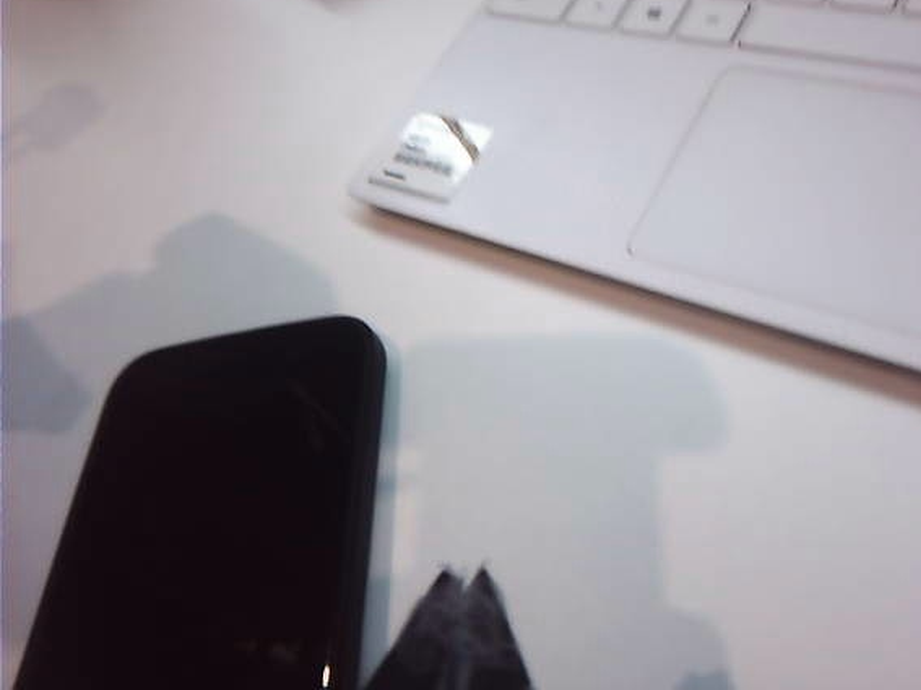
| the phone at (211,567) distance from fingertips | 9.9 cm |
